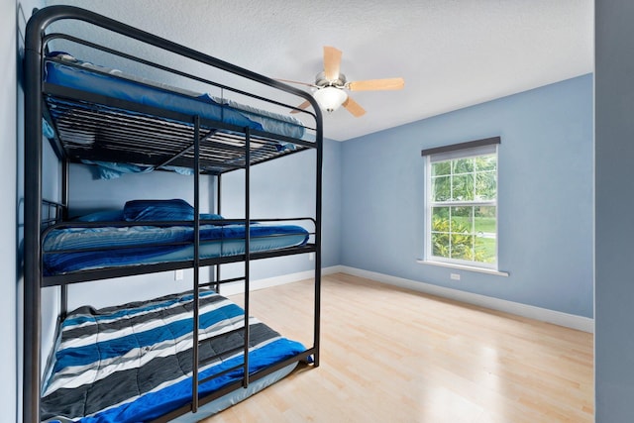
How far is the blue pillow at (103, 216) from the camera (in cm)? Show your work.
Edge pixels: (78, 217), (123, 215)
Physical size ≈ 33.9 cm
Size in the image = √((123 − 78)² + (217 − 215)²) = 45 px
Focal length ≈ 270 px
Depth = focal length × physical size ÷ size in the image = 270 × 33.9 ÷ 45 = 203.4 cm
